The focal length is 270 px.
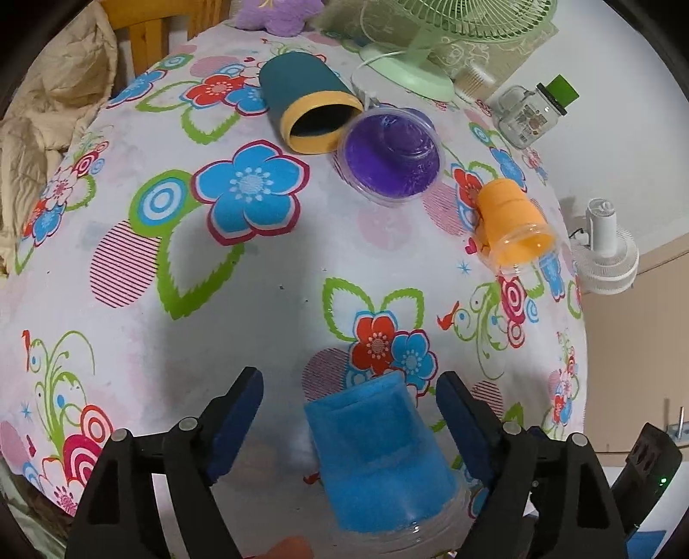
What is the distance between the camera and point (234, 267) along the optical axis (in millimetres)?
151

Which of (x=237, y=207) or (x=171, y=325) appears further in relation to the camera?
(x=237, y=207)

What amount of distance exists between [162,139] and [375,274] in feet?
0.699

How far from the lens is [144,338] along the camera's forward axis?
4.79 inches

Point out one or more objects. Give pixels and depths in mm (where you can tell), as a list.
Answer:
- blue flocked clear-plastic cup (378,460)
- flower-printed tablecloth (259,279): 155 mm
- purple cup (389,153): 221 mm
- orange plastic cup (512,223): 187 mm

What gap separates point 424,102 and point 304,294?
1.093 ft

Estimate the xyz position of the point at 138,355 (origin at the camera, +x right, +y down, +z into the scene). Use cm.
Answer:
(-12.3, 3.3, 11.8)

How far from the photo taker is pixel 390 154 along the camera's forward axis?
22.2 centimetres

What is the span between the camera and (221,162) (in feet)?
0.539

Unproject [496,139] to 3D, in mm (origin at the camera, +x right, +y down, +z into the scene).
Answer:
(254, -274, 338)

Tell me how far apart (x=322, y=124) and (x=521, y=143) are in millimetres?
399

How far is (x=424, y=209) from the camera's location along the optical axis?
217 mm

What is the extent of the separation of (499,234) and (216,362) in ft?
0.775

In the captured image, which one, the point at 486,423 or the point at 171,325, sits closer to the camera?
the point at 486,423

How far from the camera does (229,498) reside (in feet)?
0.373

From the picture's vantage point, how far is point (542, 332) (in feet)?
0.796

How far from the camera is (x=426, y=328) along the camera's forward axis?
0.187m

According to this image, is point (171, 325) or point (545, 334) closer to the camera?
point (171, 325)
